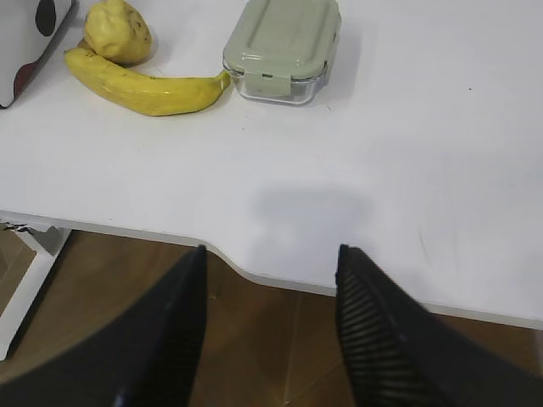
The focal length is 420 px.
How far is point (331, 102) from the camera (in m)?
0.452
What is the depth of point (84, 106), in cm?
45.8
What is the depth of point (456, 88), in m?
0.458
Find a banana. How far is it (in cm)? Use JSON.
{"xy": [149, 95], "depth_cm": 41.7}
